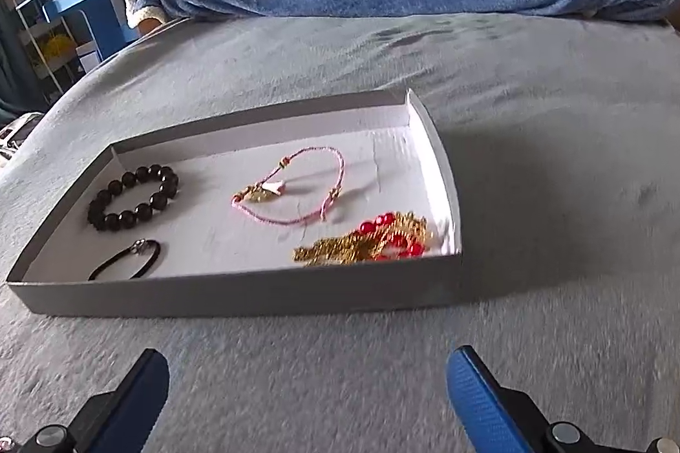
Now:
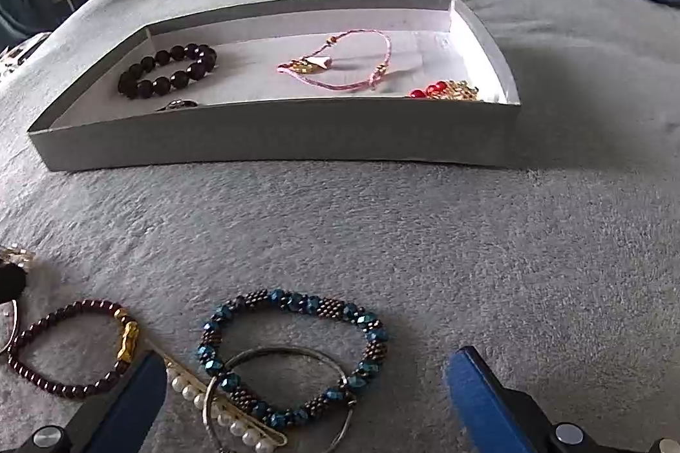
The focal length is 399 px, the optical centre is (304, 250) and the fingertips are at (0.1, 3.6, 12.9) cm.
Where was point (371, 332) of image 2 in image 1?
out of view
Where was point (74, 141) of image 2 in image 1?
[49, 294]
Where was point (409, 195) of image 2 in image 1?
[354, 351]
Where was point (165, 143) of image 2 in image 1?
[130, 301]
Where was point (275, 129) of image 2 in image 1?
[224, 295]
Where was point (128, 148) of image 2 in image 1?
[97, 303]
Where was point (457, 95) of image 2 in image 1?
[404, 230]
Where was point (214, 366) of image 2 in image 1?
out of view
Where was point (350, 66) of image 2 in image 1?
[303, 189]
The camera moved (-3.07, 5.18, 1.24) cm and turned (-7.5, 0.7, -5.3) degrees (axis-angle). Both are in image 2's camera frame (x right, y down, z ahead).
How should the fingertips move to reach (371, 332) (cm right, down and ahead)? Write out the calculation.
Match in image 1: out of view, so can't triangulate
Estimated depth ≈ 13.6 cm
Right of the camera ≈ 2.4 cm
Down from the camera ≈ 2.9 cm
Offset = (right, down, depth) − fingertips = (2.4, 2.9, 13.6) − (0.1, 3.6, 12.9) = (2.3, -0.7, 0.7) cm
Between the fingers? maybe
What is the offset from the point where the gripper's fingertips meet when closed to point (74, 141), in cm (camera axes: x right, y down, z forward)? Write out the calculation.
Match in image 1: (49, 294)
Lens distortion: too large to triangulate
Estimated depth ≈ 20.9 cm
Right of the camera ≈ -14.1 cm
Down from the camera ≈ -6.7 cm
Offset = (right, down, depth) − fingertips = (-14.1, -6.7, 20.9) − (0.1, 3.6, 12.9) = (-14.2, -10.3, 8.0) cm
Between the fingers? no
